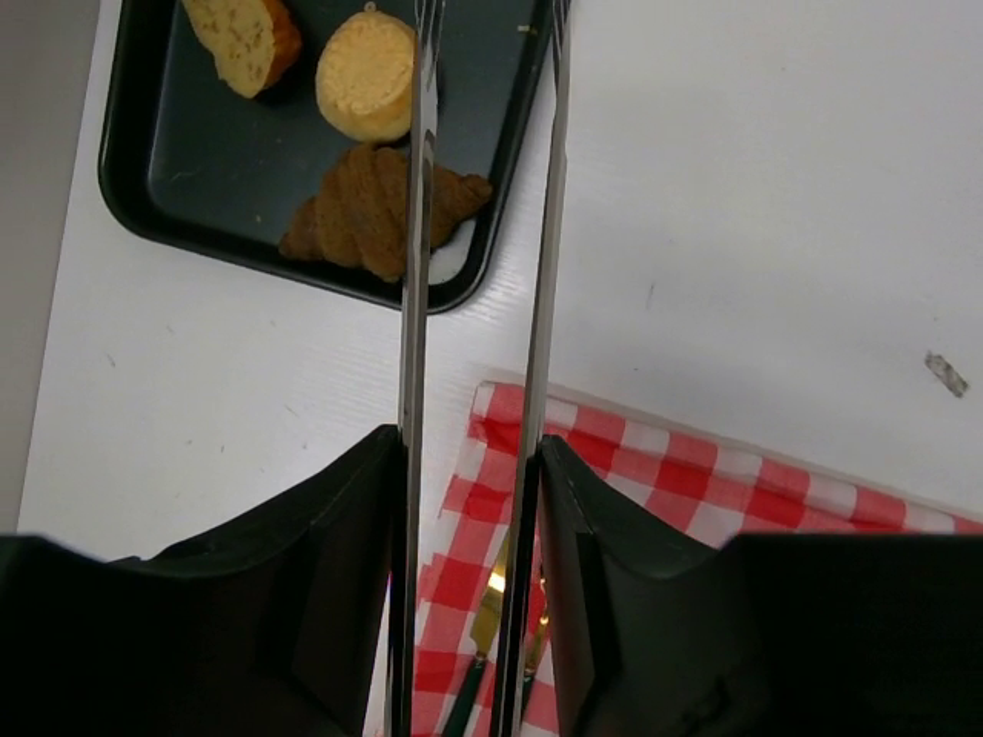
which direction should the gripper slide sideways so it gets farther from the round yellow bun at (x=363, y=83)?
right
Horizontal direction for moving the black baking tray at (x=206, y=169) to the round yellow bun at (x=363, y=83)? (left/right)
right
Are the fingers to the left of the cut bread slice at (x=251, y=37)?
no
